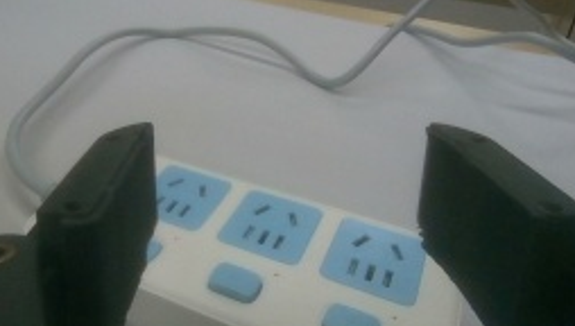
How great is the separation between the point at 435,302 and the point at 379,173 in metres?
0.12

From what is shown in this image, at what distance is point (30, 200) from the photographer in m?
0.24

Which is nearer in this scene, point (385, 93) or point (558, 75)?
point (385, 93)

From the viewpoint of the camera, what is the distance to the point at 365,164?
0.29 m

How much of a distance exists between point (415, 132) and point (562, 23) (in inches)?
72.64

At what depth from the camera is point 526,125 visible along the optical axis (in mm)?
340

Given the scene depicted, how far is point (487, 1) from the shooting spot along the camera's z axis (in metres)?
1.88

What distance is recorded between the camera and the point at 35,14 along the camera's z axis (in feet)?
1.44

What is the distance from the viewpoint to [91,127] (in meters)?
0.30

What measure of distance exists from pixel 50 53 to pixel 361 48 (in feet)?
0.85

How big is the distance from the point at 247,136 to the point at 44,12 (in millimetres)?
285

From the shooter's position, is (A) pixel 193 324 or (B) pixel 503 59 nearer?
(A) pixel 193 324

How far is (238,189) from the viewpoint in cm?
21.9

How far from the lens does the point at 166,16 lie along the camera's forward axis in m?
0.45

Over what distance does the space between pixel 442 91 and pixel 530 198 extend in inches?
12.18

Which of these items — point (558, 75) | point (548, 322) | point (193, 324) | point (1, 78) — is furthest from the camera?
point (558, 75)

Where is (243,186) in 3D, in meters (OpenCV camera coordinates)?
(-0.020, 0.010, 0.220)

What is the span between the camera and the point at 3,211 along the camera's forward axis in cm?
23.5

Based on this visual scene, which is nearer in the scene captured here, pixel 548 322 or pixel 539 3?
pixel 548 322

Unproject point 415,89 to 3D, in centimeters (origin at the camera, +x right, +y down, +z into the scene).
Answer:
(9.4, -5.5, 37.1)

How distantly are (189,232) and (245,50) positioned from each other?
242mm

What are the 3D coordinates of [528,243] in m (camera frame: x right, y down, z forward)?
(0.033, 0.011, 0.073)

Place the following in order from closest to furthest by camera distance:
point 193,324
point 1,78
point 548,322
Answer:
point 548,322 < point 193,324 < point 1,78
